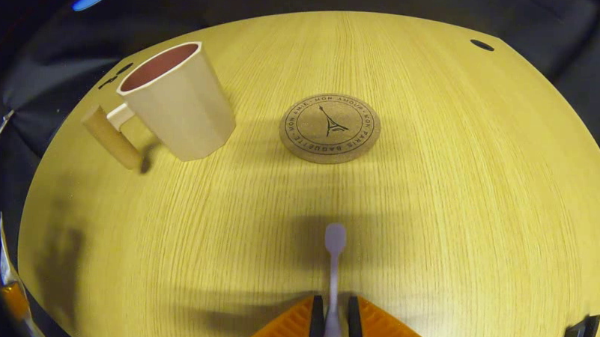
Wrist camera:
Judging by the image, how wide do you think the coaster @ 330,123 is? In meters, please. 0.096
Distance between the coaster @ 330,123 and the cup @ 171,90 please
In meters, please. 0.147
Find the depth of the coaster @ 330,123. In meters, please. 0.219
